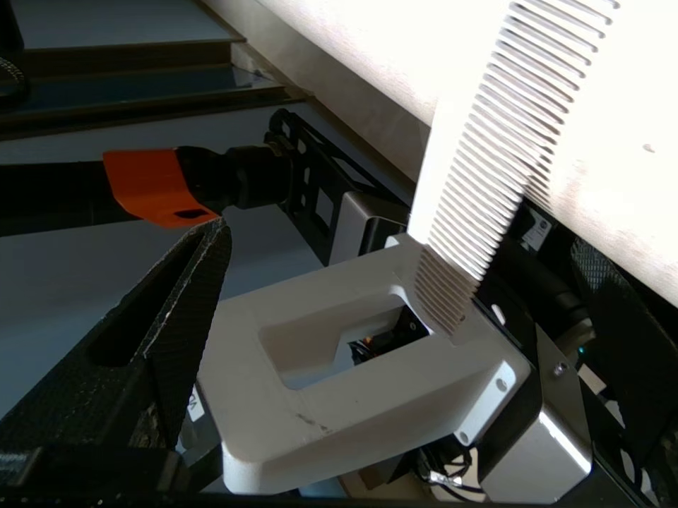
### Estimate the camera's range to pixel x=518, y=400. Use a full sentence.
Judging by eye, pixel x=518, y=400 is 387 mm from the camera.

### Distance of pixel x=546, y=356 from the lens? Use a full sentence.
From the lens, pixel x=546, y=356 is about 405 mm away.

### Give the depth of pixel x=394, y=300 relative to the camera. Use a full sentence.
The camera is separated from pixel x=394, y=300 by 436 mm.

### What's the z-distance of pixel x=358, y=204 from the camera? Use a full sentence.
The camera is separated from pixel x=358, y=204 by 517 mm.

